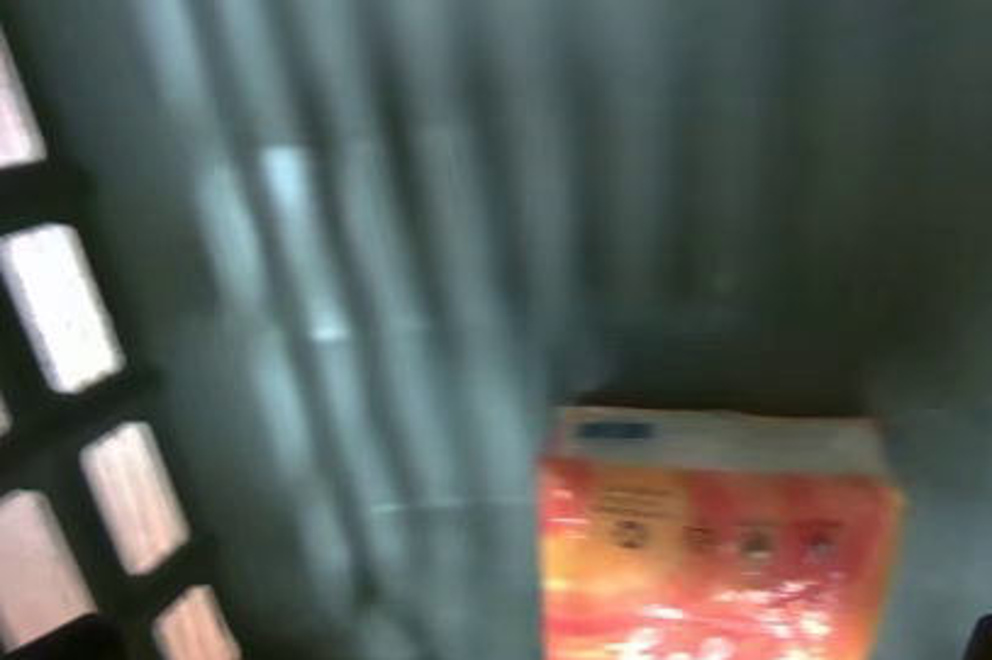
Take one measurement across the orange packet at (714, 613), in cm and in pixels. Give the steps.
Real size ≈ 4.7 cm
Endpoints: (544, 613), (876, 613)
Size in the image = 876 − 544 = 332 px
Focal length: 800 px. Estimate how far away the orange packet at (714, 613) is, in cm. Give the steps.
Depth = focal length × real size / size in the image = 800 × 4.7 / 332 = 11.3 cm
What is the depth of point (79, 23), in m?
0.12
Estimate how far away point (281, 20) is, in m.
0.12
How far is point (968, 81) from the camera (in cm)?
10.9
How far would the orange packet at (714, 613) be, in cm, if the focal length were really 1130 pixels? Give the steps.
Depth = focal length × real size / size in the image = 1130 × 4.7 / 332 = 16.0 cm
